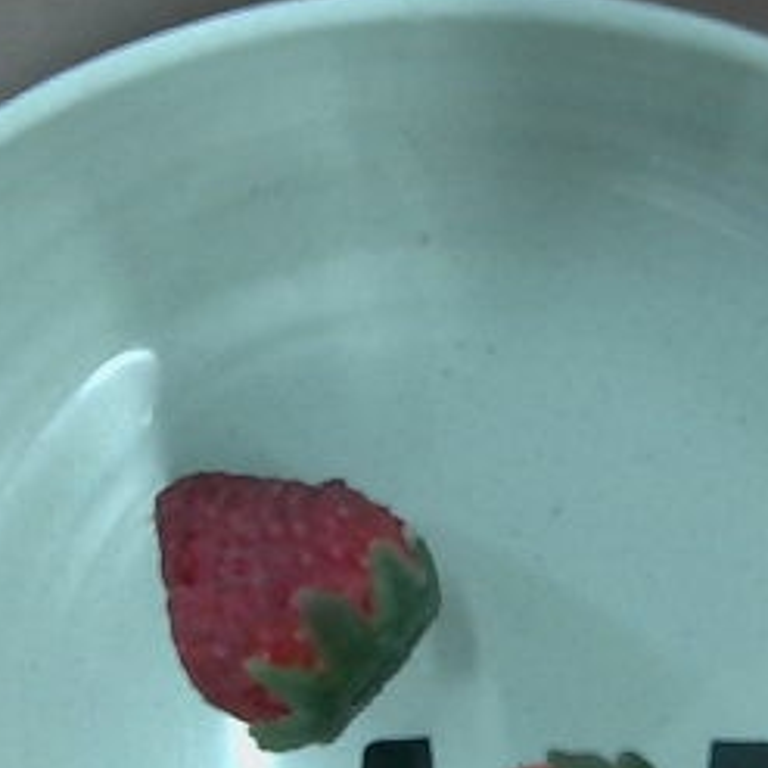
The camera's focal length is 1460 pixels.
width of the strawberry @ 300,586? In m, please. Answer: 0.034
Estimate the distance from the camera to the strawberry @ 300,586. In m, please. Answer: 0.159
